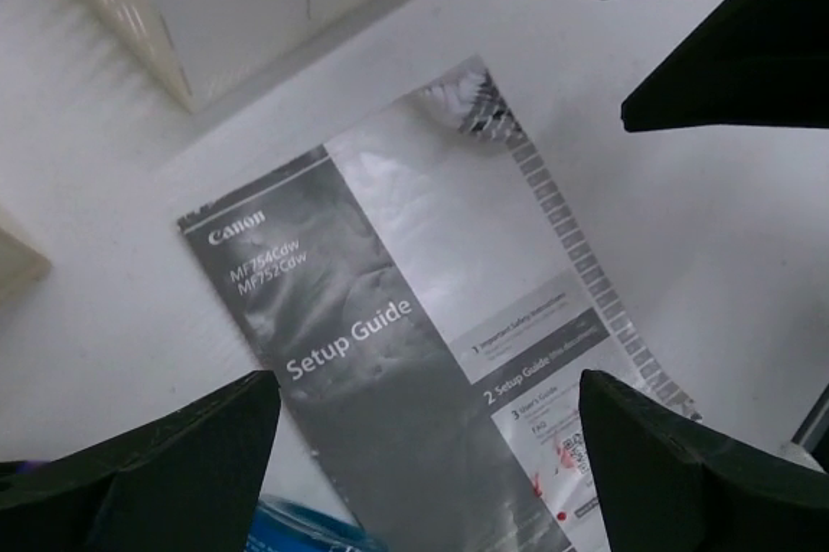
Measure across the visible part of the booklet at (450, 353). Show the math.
Real size ≈ 18.5 cm
Edges: (307, 441), (598, 264)
Size in the image = √((598 - 307)² + (441 - 264)²) = 341 px
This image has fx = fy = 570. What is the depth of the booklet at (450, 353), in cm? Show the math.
Distance = focal length · real size / size in the image = 570 · 18.5 / 341 = 30.9 cm
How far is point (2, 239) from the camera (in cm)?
23.4
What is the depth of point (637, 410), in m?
0.109
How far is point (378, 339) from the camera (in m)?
0.303
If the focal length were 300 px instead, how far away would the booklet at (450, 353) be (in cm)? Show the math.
Distance = focal length · real size / size in the image = 300 · 18.5 / 341 = 16.3 cm
